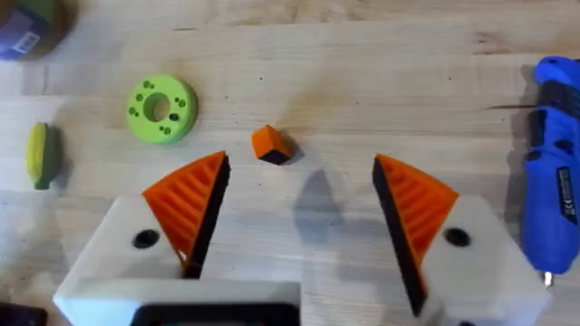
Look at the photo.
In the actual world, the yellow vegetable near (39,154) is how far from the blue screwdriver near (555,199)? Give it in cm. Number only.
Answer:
57.8
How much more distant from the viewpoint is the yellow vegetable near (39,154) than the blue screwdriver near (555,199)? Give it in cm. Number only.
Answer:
13.2
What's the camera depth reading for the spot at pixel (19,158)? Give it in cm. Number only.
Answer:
46.8
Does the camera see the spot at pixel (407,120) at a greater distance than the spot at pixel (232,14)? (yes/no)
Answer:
no
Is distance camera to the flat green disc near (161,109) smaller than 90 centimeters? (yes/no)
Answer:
yes
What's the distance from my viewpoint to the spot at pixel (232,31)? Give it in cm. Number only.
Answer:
42.4
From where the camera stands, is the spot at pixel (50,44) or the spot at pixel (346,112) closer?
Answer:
spot at pixel (346,112)
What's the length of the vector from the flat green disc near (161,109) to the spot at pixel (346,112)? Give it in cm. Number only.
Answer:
23.7
